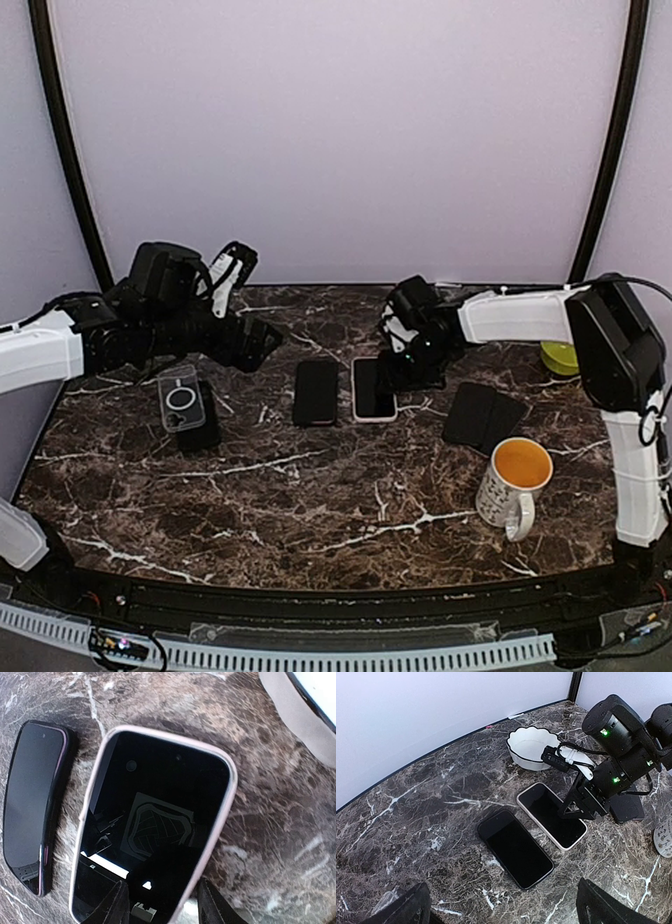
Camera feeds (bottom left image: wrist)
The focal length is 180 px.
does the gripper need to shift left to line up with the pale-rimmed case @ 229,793 No
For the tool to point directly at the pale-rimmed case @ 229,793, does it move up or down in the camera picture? The gripper should go up.
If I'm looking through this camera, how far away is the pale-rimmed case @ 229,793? I'd say 8.1 centimeters.
